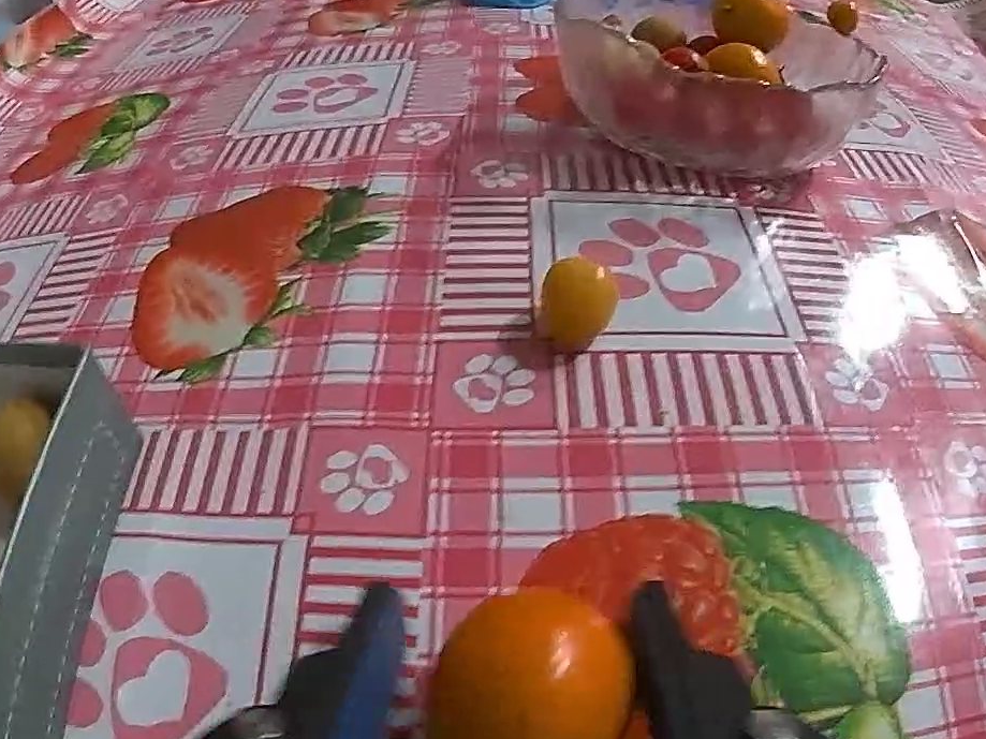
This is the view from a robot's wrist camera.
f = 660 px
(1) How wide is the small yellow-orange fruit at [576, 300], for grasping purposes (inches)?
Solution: roughly 0.8 in
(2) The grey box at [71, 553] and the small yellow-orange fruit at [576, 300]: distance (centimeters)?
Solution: roughly 13.1 cm
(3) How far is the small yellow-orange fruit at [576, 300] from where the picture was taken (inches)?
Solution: roughly 6.3 in
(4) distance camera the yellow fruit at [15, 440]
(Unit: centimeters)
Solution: roughly 12.3 cm
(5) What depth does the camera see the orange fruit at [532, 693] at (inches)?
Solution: roughly 3.4 in
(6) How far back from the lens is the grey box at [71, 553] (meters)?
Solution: roughly 0.116 m
